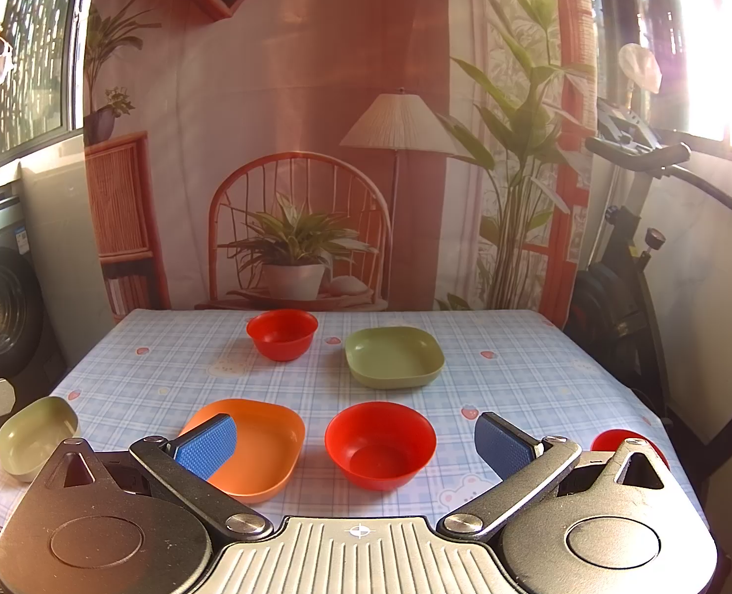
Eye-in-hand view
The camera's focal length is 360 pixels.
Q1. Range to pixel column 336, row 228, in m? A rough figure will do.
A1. Roughly 0.81 m.

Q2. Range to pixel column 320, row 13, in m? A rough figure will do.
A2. Roughly 0.60 m.

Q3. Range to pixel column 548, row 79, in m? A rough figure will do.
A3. Roughly 0.67 m.

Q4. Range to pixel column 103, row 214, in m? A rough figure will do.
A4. Roughly 0.73 m.

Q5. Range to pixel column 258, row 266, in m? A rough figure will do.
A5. Roughly 0.83 m.

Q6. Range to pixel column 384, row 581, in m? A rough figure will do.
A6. Roughly 0.04 m.

